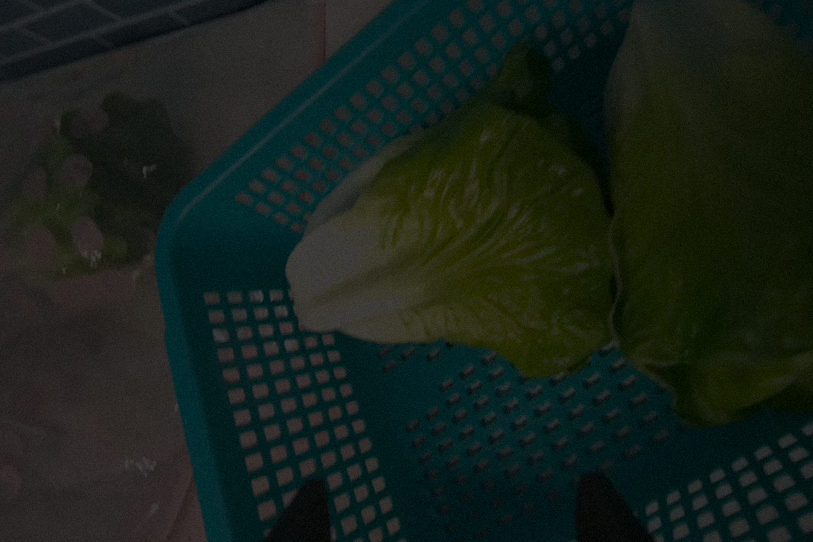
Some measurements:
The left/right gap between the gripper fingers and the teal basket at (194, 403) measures 122 mm left.
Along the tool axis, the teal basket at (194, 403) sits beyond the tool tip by 117 mm.
